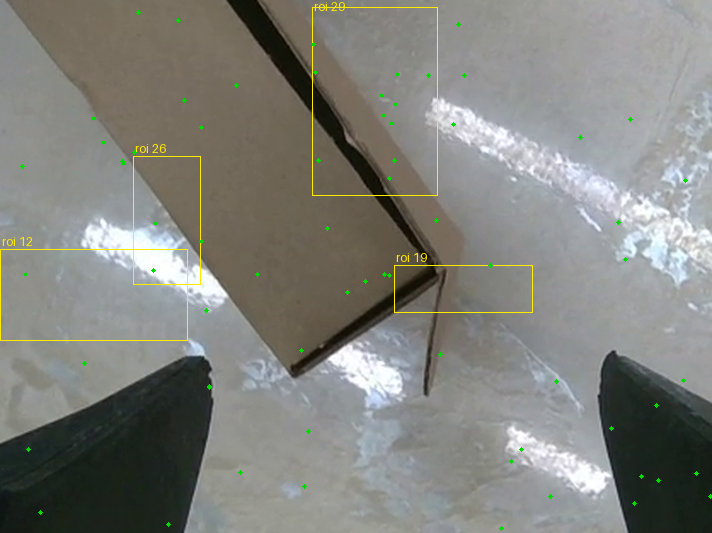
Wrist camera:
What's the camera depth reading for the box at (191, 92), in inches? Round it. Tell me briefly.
Close to 7 inches.
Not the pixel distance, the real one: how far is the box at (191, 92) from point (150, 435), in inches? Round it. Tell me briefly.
Approximately 4 inches.
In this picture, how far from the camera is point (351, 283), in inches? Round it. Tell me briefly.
Depth: 7 inches.
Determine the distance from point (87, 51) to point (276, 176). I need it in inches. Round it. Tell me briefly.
2 inches or so.
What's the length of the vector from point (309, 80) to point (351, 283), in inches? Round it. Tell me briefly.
roughly 2 inches
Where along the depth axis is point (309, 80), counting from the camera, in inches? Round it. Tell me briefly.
About 7 inches from the camera.
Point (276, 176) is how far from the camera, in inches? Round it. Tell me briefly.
Somewhere near 7 inches.
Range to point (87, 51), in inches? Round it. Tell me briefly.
Depth: 7 inches.
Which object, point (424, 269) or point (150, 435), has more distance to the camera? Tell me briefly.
Probably point (424, 269).
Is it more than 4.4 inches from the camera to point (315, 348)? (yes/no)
yes
